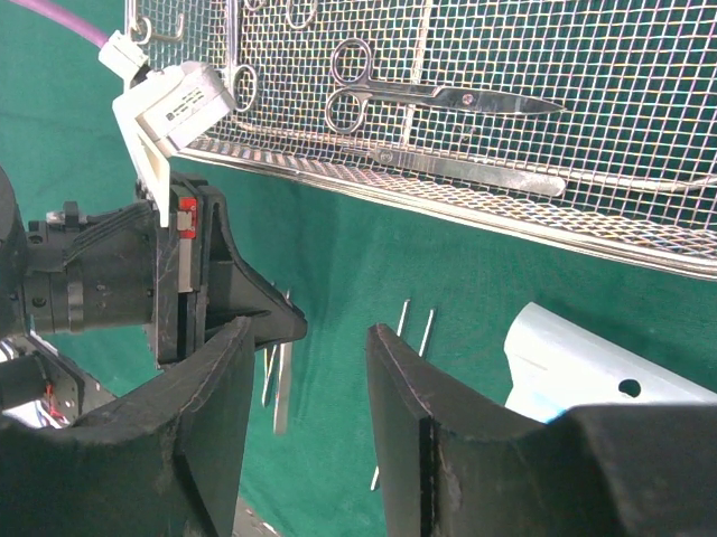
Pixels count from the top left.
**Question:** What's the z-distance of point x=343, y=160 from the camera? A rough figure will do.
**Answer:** 0.30 metres

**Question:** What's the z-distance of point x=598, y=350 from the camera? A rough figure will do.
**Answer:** 0.22 metres

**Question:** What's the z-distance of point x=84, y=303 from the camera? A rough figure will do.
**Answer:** 0.22 metres

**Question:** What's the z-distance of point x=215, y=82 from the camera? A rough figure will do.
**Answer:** 0.21 metres

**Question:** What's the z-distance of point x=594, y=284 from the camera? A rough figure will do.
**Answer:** 0.23 metres

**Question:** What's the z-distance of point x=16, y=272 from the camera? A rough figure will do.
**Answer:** 0.18 metres

